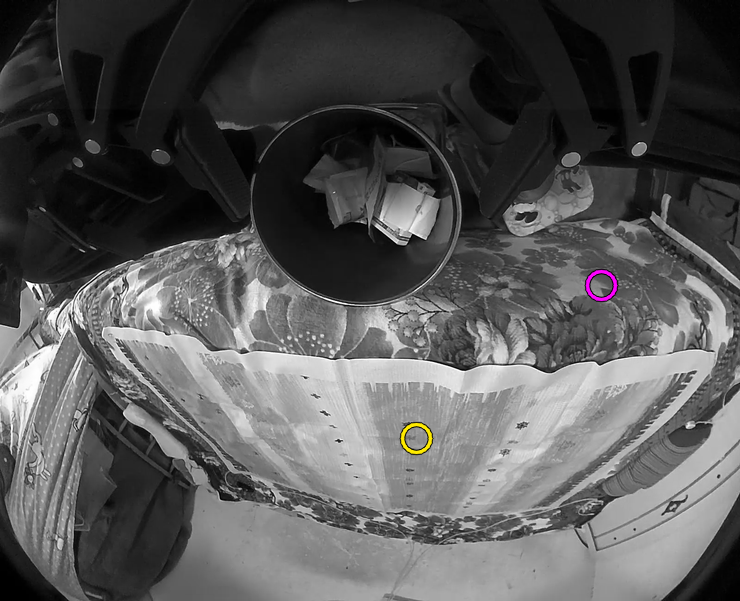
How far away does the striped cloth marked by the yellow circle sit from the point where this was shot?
around 17.6 inches

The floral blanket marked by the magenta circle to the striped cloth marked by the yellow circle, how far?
around 15.5 inches

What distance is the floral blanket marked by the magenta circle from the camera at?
around 12.2 inches

